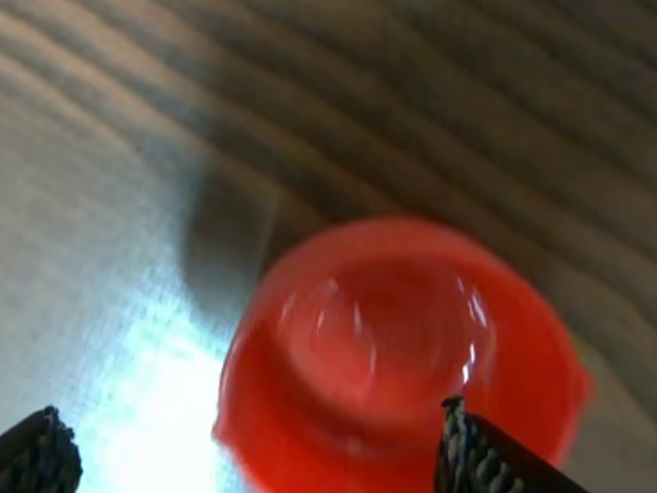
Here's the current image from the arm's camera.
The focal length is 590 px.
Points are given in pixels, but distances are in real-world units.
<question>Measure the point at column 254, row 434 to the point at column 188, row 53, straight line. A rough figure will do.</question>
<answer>8 centimetres</answer>
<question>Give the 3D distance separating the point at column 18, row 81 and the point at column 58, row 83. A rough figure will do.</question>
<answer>1 centimetre</answer>
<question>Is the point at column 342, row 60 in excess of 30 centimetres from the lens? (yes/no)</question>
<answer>No</answer>
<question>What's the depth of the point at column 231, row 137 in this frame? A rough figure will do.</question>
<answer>13 centimetres</answer>
